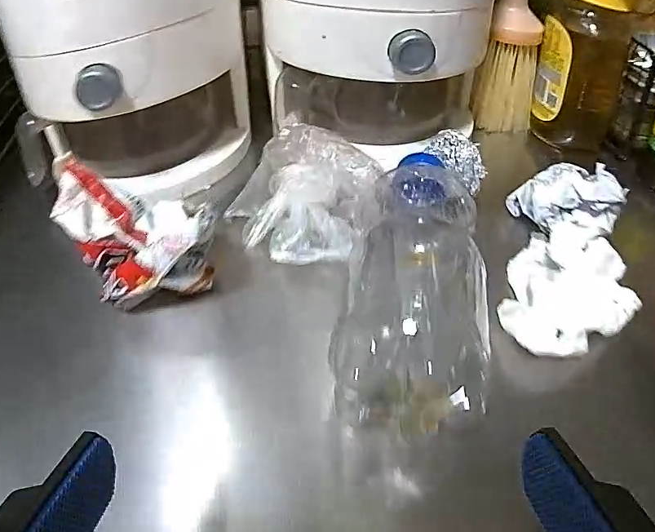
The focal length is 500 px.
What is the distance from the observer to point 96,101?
24.5 centimetres

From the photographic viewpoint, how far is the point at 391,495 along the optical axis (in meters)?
0.182

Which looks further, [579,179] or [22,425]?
[579,179]

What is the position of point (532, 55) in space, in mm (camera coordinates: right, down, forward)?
(155, -162, 336)

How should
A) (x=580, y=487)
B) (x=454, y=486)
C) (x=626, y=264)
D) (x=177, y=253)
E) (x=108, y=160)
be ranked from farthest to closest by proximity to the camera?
1. (x=108, y=160)
2. (x=626, y=264)
3. (x=177, y=253)
4. (x=454, y=486)
5. (x=580, y=487)

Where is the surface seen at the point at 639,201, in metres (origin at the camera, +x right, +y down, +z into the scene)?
(0.234, -0.052, 0.323)

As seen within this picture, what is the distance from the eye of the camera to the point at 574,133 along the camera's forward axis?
35.2cm

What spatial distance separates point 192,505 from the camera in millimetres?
178

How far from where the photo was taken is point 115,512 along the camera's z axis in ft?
0.569

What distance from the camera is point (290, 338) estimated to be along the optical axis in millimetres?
239

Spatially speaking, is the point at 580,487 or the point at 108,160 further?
the point at 108,160

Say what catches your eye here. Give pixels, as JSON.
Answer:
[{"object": "stainless steel counter", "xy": [75, 421]}]

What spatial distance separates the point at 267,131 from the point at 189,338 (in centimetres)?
19.0

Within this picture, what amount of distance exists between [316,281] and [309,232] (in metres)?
0.031

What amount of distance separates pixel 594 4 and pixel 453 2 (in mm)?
124

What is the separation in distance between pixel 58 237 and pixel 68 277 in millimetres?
43

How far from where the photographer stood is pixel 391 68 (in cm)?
27.2

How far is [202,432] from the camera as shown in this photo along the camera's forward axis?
7.95 inches
